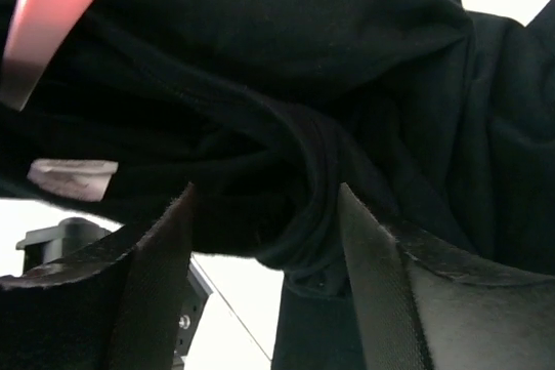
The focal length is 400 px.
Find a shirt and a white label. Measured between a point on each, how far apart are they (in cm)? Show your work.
Shirt: at (295, 39), depth ≈ 15.7 cm
White label: at (72, 176), depth ≈ 14.0 cm
Offset in the image plane ≈ 9.5 cm
Depth offset = 15.7 - 14.0 = 1.7 cm
Distance = √(offset in the image plane² + depth offset²) = √(9.5² + 1.7²) = 9.7 cm
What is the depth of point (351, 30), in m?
0.16
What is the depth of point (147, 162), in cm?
15.3
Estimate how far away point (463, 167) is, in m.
0.20
